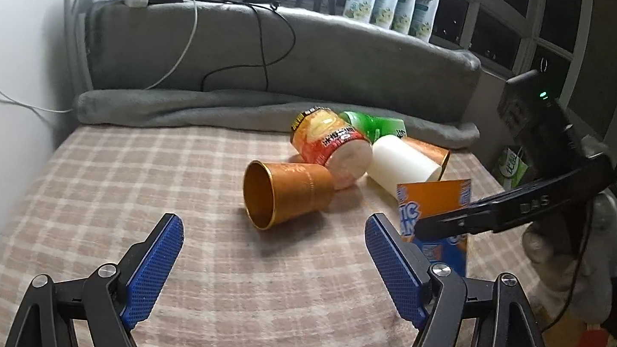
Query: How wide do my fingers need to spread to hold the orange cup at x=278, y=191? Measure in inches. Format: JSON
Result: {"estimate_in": 2}
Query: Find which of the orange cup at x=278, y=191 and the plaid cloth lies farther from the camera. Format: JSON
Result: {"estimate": "orange cup"}
